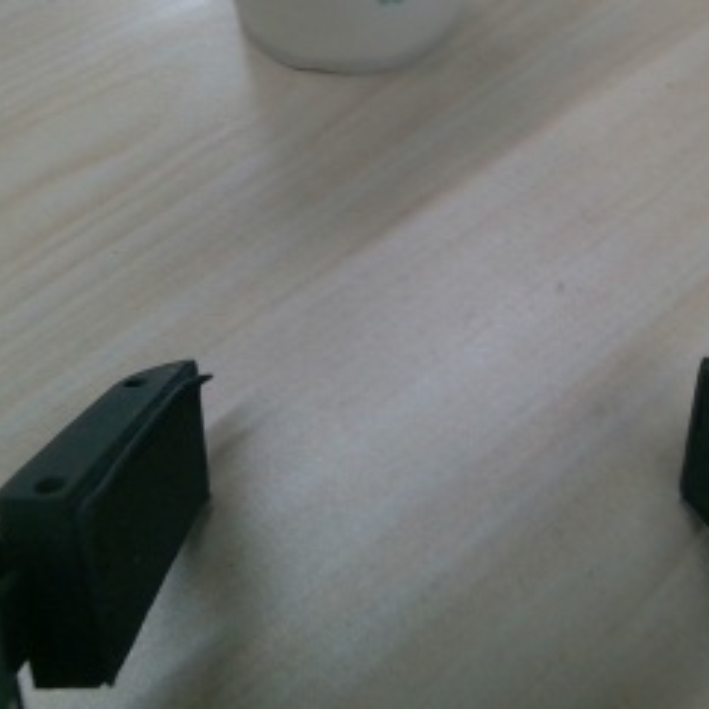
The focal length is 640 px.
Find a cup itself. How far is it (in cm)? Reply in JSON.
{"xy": [326, 36], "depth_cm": 14.4}
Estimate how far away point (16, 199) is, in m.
0.127
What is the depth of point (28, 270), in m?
0.120
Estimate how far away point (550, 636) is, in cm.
9.6
